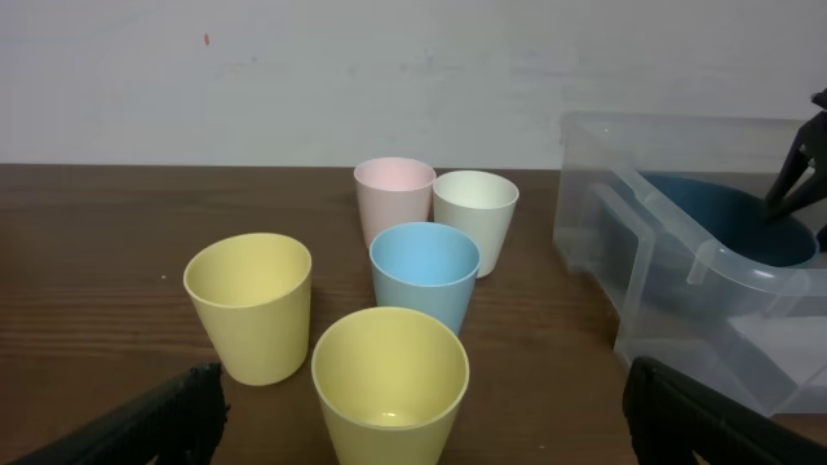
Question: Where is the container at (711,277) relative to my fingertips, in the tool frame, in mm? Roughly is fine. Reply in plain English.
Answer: Move the gripper 168 mm right, 54 mm down and 131 mm forward.

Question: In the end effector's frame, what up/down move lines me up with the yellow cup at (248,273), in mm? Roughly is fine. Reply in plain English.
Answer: It's 82 mm down.

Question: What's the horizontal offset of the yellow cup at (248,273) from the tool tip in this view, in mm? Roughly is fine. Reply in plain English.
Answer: Estimate: 118 mm left.

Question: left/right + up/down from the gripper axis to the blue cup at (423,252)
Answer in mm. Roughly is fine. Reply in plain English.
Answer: The in-plane displacement from the gripper axis to the blue cup at (423,252) amounts to 5 mm right and 82 mm down.

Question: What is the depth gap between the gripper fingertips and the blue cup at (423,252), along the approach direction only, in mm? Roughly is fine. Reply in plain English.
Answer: About 211 mm.

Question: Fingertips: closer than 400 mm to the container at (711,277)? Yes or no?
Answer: Yes.

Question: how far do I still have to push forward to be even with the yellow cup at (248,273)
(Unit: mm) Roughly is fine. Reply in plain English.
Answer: Still 180 mm.

